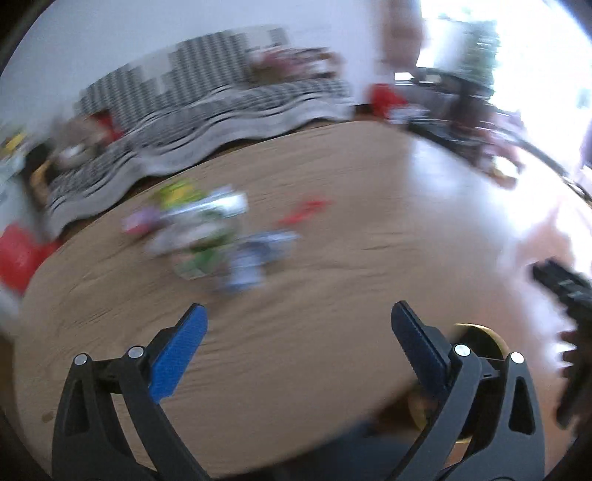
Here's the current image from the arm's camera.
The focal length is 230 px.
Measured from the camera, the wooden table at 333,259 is 264 mm away.
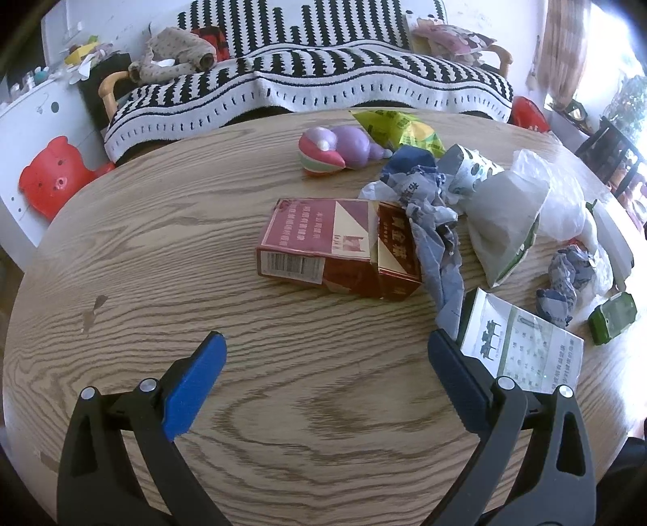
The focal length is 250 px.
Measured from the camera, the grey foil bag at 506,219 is 117 mm away.
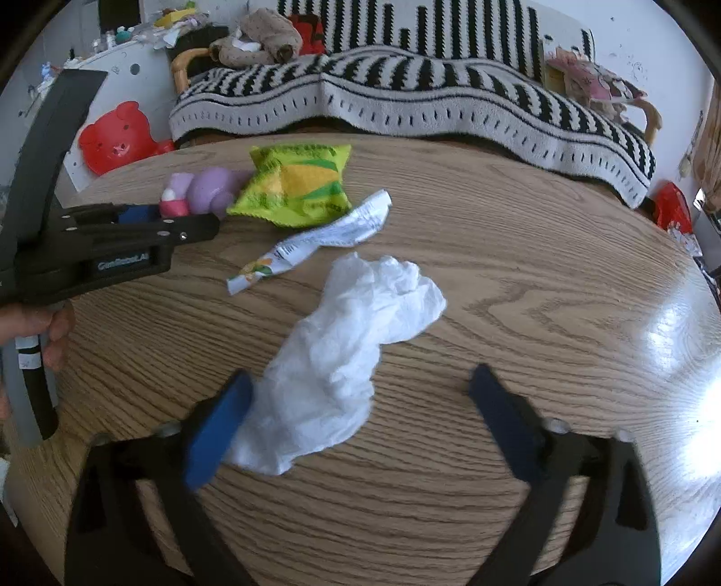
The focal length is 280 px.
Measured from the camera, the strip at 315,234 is 151 mm away.
